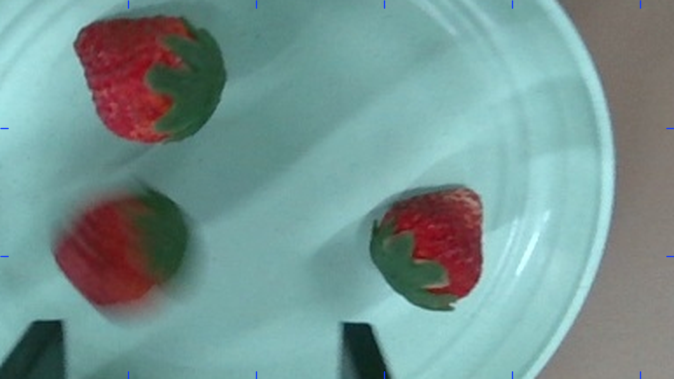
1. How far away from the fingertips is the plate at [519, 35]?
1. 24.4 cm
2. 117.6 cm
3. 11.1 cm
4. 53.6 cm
3
